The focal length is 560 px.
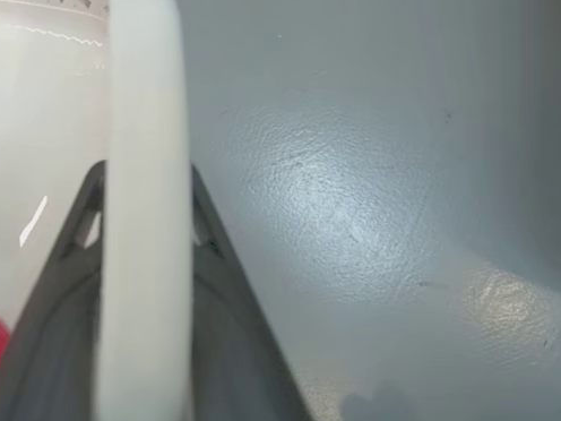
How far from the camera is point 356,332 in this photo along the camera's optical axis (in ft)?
1.204

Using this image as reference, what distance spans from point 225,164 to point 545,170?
183 millimetres

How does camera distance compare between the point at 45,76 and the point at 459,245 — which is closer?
the point at 45,76

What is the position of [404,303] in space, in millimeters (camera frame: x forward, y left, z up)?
(369, -69, -53)

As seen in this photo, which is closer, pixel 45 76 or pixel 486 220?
pixel 45 76

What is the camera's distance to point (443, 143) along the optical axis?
1.225ft

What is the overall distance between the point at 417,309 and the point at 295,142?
120mm

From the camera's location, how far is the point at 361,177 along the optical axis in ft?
1.217

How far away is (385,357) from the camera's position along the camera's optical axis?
0.368 m

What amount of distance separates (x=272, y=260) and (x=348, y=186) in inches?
2.61

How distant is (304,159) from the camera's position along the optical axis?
0.369 metres

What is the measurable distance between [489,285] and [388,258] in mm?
55

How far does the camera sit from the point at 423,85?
372mm

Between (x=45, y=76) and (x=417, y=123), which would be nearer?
(x=45, y=76)

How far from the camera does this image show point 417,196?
0.372m

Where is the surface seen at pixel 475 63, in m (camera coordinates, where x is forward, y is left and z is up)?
(0.372, -0.116, 0.090)

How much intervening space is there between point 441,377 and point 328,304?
0.237 feet

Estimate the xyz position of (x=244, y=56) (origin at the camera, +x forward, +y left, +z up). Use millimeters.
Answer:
(363, 21, 100)

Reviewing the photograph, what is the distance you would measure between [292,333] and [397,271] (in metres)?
0.073

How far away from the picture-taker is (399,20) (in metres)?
0.371

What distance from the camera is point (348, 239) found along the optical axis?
1.210 feet
